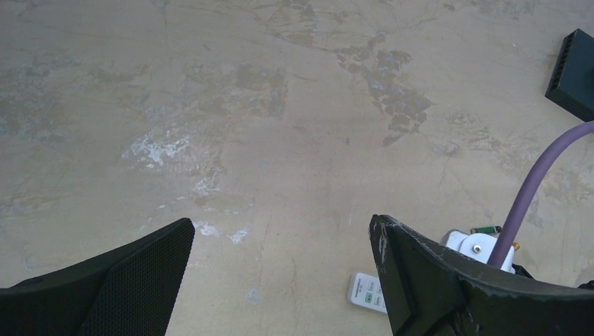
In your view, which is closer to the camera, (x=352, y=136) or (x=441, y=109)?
(x=352, y=136)

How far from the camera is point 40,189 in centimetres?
33.4

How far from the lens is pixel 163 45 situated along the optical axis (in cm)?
41.4

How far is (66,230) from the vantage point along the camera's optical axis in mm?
327

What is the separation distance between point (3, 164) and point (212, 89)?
0.25m

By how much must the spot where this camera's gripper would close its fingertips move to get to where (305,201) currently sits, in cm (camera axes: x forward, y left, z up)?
(23.7, -1.2, -1.6)

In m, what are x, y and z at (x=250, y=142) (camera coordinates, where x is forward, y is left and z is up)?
(0.395, 0.067, 0.037)

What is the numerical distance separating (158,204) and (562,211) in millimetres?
576

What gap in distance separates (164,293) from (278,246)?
10.12 inches

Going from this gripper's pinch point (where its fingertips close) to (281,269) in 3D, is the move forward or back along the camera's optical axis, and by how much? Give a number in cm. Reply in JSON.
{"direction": "forward", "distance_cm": 20.8}

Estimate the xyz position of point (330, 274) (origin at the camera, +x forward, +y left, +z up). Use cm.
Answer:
(36.5, -3.5, -12.6)

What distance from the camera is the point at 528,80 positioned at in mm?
520

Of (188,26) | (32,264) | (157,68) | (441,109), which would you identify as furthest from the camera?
(441,109)

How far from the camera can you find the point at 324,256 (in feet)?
1.21

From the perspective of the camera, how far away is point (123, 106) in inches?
14.90

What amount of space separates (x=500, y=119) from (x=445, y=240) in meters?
0.23

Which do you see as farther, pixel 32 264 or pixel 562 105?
pixel 562 105

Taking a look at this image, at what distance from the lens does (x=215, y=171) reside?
0.38 meters

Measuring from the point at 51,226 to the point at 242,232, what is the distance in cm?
20.7

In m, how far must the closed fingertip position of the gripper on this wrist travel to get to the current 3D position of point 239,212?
0.23

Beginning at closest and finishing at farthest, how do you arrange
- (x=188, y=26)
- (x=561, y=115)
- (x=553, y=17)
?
1. (x=188, y=26)
2. (x=561, y=115)
3. (x=553, y=17)

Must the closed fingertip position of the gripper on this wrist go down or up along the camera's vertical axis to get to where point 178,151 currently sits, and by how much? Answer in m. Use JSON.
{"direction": "up", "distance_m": 0.048}

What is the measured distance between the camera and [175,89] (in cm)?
39.7

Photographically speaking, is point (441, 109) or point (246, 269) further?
point (441, 109)

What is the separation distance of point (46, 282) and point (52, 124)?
380mm

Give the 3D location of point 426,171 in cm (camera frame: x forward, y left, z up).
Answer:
(43.1, -18.0, -0.1)

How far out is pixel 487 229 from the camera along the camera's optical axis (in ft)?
1.35
